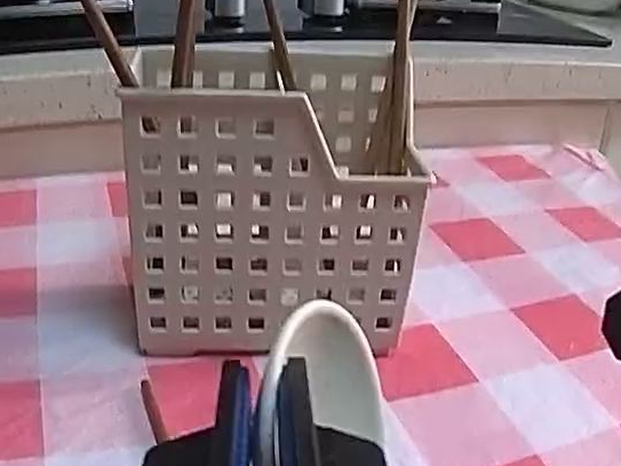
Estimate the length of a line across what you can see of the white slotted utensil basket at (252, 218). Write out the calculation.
Actual size ≈ 14.1 cm
Edges: (126, 201), (424, 199)
Size in pixels = √((424 − 126)² + (201 − 199)²) = 298 px
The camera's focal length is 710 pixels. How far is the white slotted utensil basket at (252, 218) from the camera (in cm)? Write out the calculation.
Depth = focal length × actual size / size in pixels = 710 × 14.1 / 298 = 33.6 cm
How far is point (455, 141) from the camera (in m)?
0.662
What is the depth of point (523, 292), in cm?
44.2
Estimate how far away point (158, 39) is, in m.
0.624
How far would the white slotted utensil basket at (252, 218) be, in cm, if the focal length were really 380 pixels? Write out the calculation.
Depth = focal length × actual size / size in pixels = 380 × 14.1 / 298 = 18.0 cm
